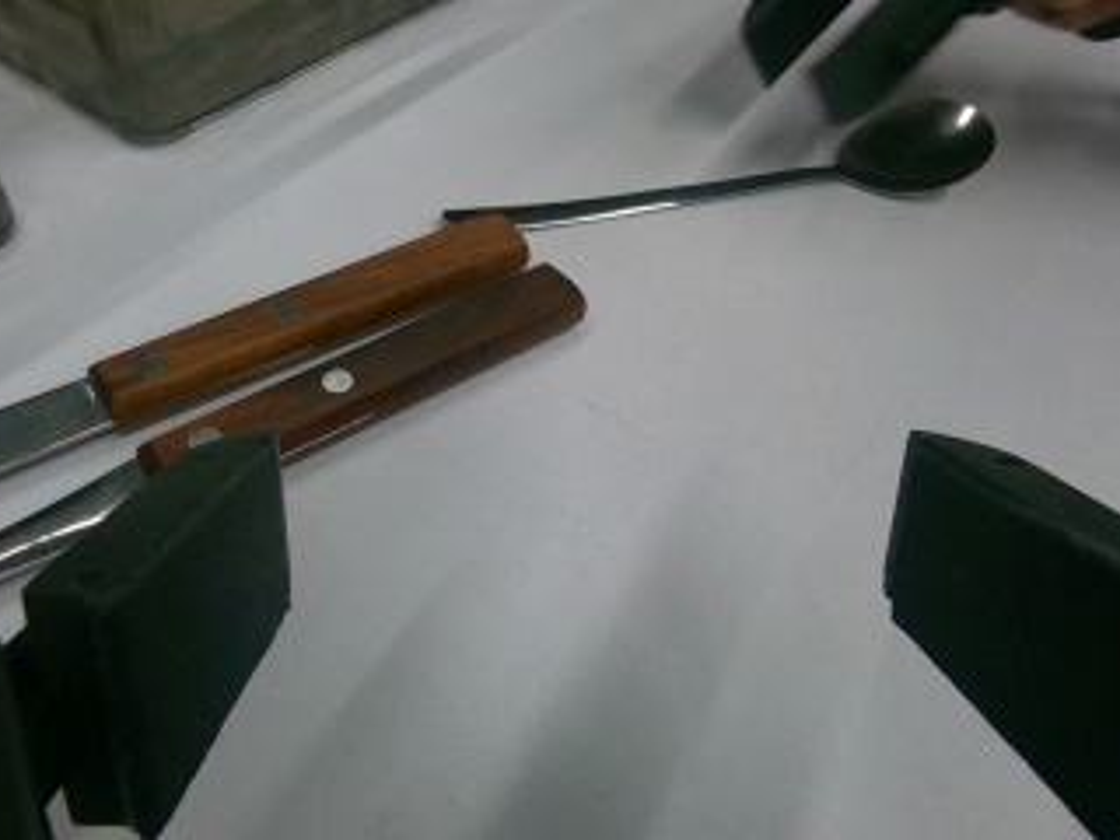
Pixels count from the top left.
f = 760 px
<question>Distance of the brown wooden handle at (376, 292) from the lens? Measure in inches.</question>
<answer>Looks like 6.5 in.</answer>
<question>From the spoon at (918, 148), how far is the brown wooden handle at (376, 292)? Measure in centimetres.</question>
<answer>My estimate is 17.7 cm.</answer>
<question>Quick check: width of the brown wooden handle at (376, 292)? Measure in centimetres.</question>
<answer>Best guess: 1.6 cm.</answer>
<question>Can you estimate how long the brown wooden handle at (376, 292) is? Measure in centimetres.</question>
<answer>About 9.7 cm.</answer>
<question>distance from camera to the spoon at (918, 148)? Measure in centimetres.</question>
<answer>23.3 cm from the camera.</answer>
